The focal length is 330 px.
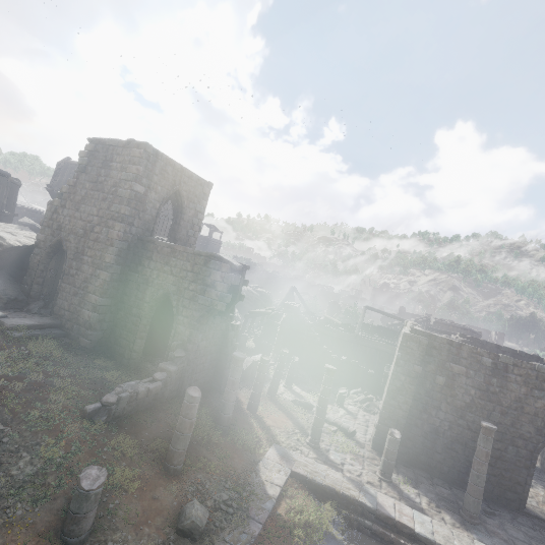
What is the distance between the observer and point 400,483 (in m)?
15.3

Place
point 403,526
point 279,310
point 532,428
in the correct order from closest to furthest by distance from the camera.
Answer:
point 403,526, point 532,428, point 279,310

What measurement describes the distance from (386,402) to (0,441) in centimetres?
1614

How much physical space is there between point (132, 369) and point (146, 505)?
7382mm

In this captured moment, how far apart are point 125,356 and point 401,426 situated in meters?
14.6

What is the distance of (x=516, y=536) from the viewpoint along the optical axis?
539 inches

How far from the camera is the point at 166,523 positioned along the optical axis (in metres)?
9.26

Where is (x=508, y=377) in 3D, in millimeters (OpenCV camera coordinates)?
(11786, 5198, 16271)

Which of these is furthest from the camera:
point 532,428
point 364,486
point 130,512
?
point 532,428

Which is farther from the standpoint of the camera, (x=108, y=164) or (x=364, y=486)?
(x=108, y=164)

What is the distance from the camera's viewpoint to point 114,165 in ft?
54.5

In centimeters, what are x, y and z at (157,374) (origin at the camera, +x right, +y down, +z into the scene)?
(-479, 421, 1388)

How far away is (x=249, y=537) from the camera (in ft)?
32.2

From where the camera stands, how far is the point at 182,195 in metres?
19.0

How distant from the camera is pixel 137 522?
29.4 ft

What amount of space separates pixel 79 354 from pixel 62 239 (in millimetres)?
6286

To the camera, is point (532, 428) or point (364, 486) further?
point (532, 428)

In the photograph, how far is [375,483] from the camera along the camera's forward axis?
14707mm

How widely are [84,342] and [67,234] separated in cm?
584

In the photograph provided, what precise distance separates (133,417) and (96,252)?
27.5ft

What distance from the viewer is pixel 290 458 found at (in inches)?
562

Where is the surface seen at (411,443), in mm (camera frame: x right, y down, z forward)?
(7335, 8981, 17512)

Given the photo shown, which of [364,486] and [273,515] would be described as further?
[364,486]
